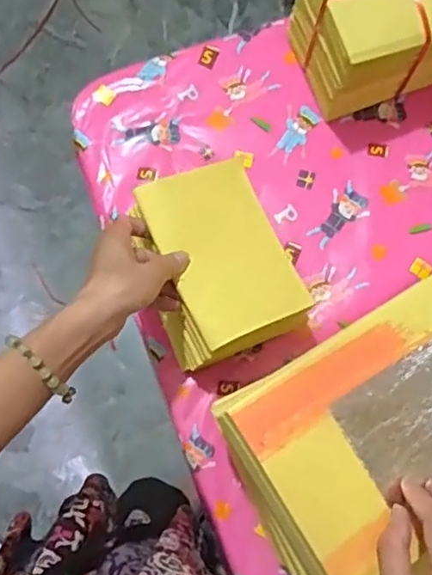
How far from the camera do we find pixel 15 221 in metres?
1.450

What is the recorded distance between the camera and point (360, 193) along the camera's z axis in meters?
0.678

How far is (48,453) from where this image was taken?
4.329ft

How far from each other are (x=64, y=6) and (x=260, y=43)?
39.63 inches

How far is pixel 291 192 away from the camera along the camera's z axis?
0.679 metres

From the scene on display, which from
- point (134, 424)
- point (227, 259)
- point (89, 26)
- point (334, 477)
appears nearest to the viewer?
point (334, 477)

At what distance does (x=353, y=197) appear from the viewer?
67.7 cm

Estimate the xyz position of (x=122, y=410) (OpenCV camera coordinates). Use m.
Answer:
(-0.206, 0.272, 1.359)

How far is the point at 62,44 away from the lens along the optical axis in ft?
5.043

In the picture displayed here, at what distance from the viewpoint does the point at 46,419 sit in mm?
1332

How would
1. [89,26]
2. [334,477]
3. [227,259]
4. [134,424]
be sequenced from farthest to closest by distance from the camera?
[89,26] > [134,424] > [227,259] > [334,477]

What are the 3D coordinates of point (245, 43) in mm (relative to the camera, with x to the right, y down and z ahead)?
(34, -279, 711)

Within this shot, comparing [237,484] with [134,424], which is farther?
[134,424]

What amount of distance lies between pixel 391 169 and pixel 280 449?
38.4cm

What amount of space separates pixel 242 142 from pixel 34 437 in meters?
0.899

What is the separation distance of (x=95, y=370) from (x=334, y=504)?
97.6 centimetres

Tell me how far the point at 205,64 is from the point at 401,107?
0.229 metres

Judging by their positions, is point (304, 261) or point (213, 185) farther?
point (304, 261)

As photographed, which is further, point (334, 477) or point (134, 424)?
point (134, 424)

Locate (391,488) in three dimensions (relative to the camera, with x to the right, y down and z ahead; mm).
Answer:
(128, 146, 443)

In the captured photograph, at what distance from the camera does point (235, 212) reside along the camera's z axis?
56.1 centimetres

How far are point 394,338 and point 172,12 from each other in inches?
52.90

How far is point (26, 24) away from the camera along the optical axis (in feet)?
4.946
